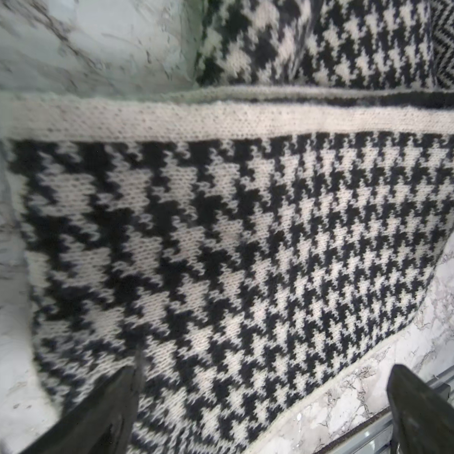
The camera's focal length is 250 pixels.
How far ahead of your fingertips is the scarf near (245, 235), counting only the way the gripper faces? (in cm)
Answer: 6.8
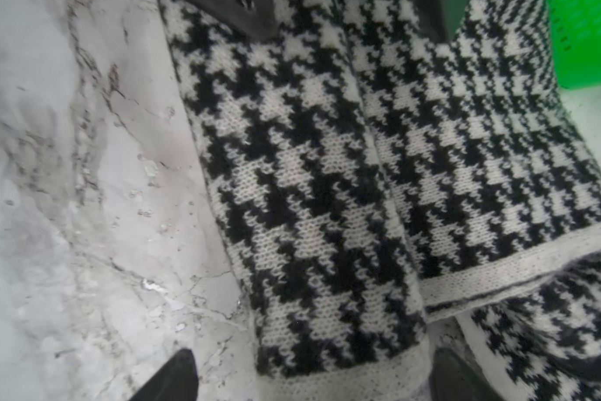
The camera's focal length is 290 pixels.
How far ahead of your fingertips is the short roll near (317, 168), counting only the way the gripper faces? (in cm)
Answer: 5.0
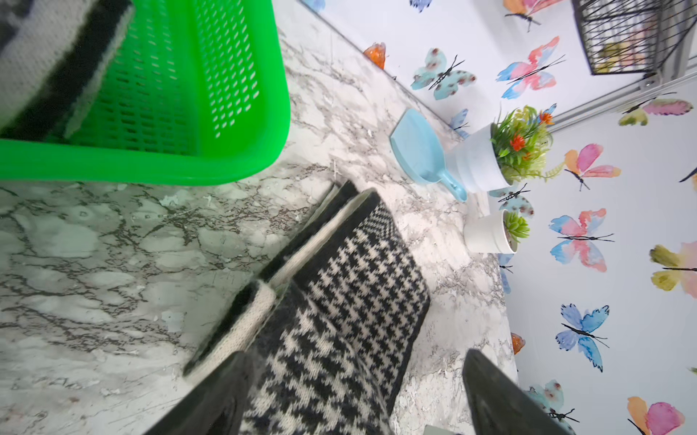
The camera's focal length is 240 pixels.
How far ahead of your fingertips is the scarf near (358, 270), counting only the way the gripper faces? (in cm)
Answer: 16.7
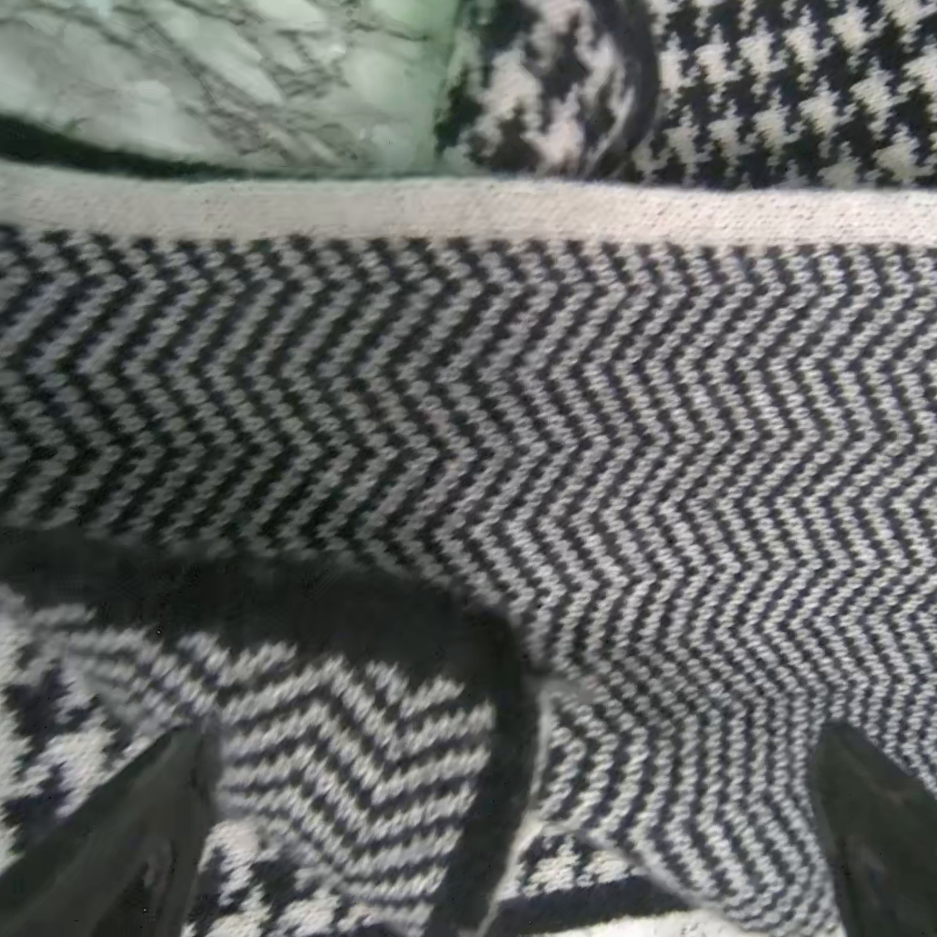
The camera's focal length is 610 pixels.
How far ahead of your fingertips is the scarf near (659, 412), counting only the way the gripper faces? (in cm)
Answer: 9.2
